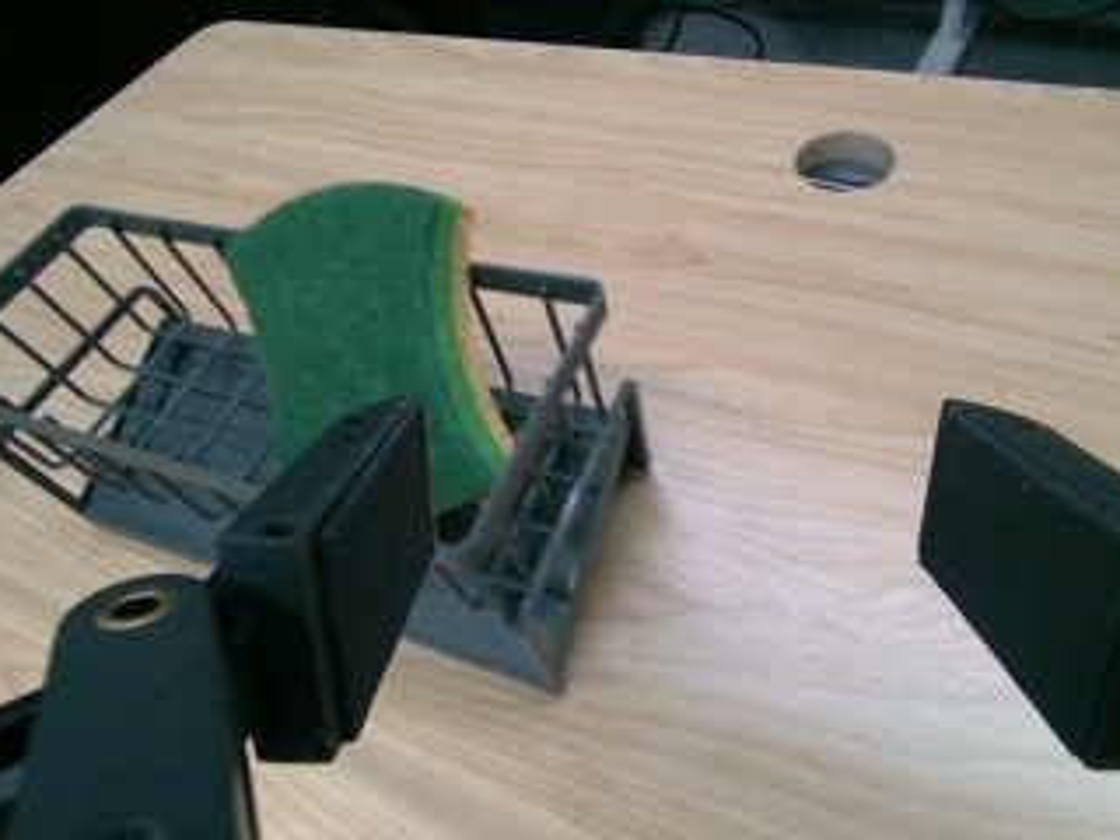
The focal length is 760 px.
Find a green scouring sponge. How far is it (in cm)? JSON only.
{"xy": [351, 260], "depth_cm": 21.6}
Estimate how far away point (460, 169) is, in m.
0.441
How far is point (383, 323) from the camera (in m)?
0.215
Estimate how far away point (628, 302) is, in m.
0.357
